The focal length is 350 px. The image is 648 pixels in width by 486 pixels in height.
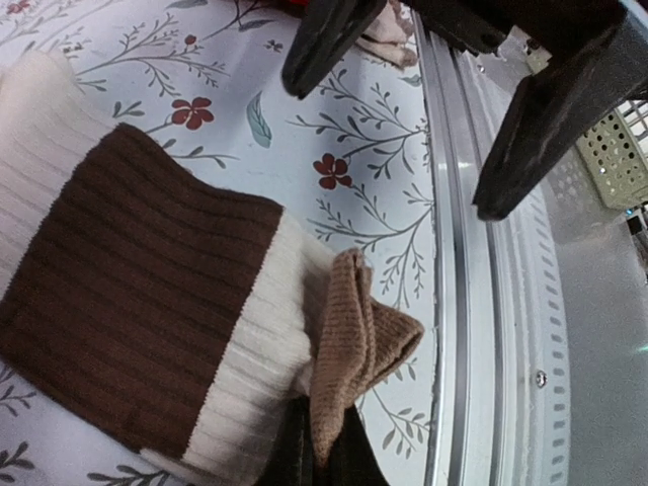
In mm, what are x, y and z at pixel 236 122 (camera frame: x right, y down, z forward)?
(-34, -47, 131)

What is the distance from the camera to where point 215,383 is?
0.085 metres

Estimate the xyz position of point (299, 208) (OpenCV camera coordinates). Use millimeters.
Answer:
(-8, -11, 129)

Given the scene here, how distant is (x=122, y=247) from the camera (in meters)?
0.086

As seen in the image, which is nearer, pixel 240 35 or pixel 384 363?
pixel 384 363

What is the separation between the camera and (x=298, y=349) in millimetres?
94

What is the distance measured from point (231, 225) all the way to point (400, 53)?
18.0 cm

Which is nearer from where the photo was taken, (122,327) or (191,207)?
(122,327)

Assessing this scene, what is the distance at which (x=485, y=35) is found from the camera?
4.26 inches

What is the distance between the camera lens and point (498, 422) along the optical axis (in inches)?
5.27

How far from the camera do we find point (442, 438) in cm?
11.8

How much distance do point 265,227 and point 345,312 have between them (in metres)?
0.034

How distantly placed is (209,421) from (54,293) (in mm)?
54

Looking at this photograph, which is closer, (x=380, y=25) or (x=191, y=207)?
(x=191, y=207)

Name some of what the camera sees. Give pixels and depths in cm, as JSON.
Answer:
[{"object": "metal edge rail", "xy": [456, 253], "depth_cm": 16.2}]

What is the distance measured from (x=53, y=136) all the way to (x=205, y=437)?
4.12 inches

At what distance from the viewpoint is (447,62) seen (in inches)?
10.24

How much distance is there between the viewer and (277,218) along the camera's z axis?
10.3 centimetres
